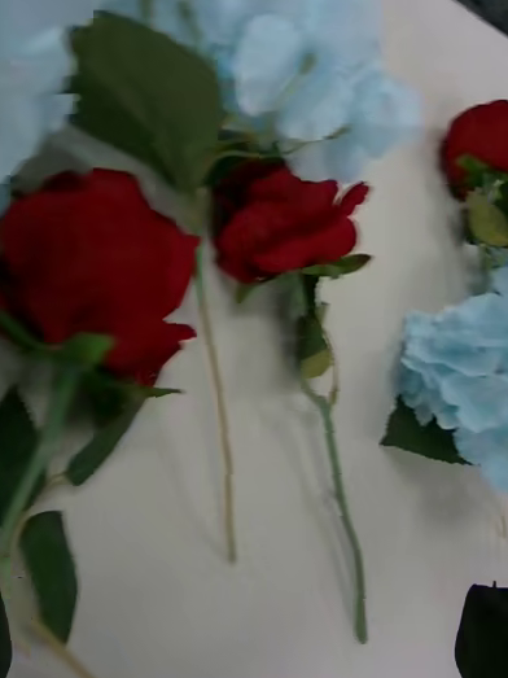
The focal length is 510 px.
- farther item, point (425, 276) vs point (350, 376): point (425, 276)
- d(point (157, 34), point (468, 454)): 0.304 metres
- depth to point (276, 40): 0.201 metres
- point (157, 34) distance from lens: 0.173 metres
